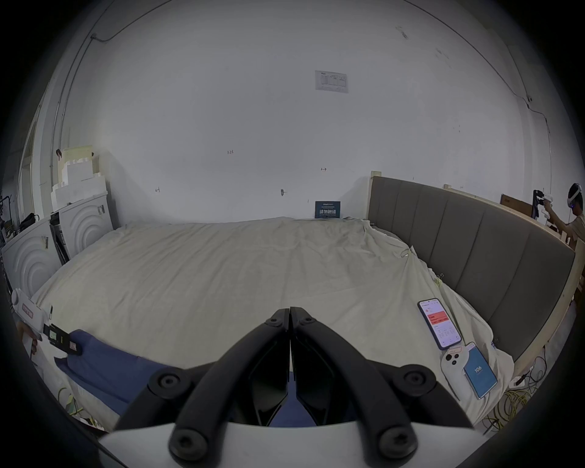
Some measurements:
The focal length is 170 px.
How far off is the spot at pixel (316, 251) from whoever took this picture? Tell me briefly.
Depth: 0.686 m.

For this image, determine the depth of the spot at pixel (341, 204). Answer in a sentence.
It's 1.162 m away.

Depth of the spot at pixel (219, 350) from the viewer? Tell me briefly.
0.293 m.

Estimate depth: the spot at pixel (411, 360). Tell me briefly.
About 0.241 m.

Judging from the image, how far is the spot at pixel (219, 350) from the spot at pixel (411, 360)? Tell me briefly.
~0.409 m

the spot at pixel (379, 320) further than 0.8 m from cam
no

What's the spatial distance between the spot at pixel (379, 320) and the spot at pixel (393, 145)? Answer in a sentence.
I get 1.194 m.

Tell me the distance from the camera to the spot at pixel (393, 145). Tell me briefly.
1.008 m, roughly.

